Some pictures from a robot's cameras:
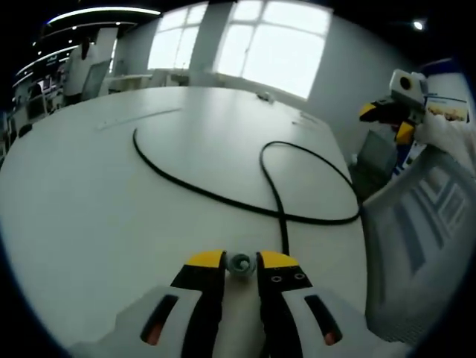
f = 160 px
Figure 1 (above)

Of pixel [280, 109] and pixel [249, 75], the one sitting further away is pixel [249, 75].
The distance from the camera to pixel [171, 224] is 14.3 cm.
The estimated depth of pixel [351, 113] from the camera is 169.3 cm.
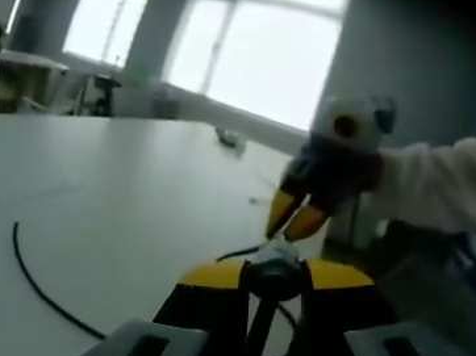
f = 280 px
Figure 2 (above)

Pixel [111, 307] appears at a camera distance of 34.6 cm.
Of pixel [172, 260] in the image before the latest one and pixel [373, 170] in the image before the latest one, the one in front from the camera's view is pixel [172, 260] in the image before the latest one.
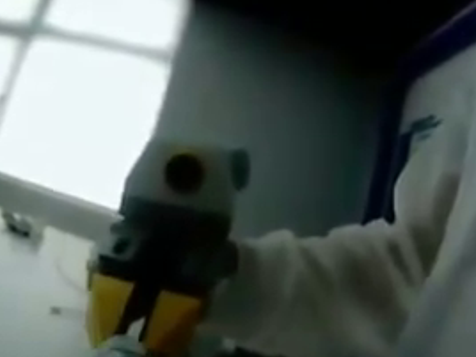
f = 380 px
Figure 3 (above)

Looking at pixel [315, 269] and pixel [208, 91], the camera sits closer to pixel [315, 269].
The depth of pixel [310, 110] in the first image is 199.6 cm.
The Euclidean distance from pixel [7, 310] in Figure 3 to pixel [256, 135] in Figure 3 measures 204.9 cm.
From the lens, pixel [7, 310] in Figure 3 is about 67.1 cm away.
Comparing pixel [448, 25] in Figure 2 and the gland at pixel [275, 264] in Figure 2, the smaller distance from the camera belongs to the gland at pixel [275, 264] in Figure 2.
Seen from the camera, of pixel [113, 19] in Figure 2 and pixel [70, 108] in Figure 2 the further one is pixel [113, 19] in Figure 2.
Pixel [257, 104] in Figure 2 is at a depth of 255.3 cm.
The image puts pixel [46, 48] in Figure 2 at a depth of 356.1 cm.
